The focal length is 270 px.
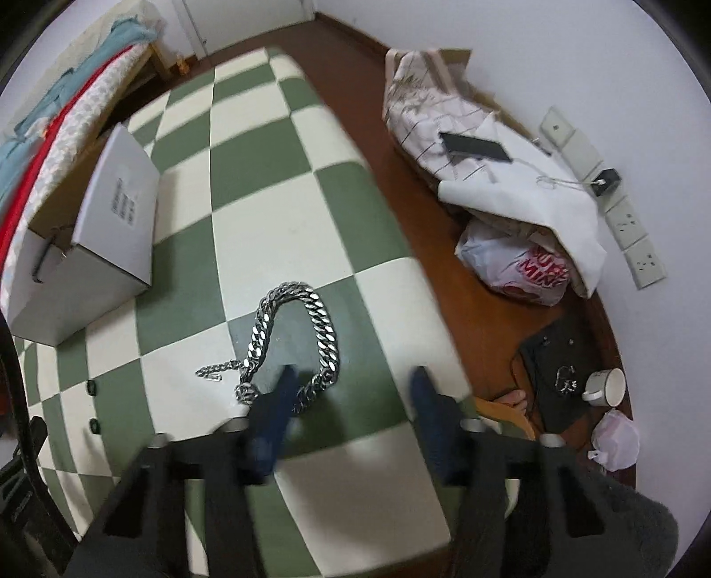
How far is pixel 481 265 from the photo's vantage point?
20.88 inches

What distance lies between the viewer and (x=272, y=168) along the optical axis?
171 millimetres

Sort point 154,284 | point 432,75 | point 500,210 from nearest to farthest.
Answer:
point 154,284 → point 500,210 → point 432,75

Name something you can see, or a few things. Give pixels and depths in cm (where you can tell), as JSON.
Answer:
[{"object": "green-and-cream checked table", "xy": [266, 214], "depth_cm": 15.9}, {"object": "white cardboard box", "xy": [111, 231]}, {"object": "heavy silver chain", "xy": [311, 311]}]

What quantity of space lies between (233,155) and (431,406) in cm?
21.4

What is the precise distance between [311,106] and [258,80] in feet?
0.346

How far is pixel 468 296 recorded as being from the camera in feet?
1.921

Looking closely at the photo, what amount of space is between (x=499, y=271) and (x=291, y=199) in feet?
1.546

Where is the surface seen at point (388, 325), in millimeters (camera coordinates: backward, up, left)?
(-136, -12, -17)

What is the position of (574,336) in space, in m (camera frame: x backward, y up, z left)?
(-0.512, -0.084, -0.545)

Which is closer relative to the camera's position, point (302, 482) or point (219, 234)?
point (302, 482)

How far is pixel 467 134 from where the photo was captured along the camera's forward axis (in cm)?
48.4

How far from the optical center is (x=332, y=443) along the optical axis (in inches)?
4.80

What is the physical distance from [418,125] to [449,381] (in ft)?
1.794

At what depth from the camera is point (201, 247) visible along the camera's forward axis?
15.7 cm

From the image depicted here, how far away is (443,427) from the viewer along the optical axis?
72mm

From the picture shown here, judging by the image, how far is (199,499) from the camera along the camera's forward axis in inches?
4.46

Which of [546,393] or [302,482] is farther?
[546,393]
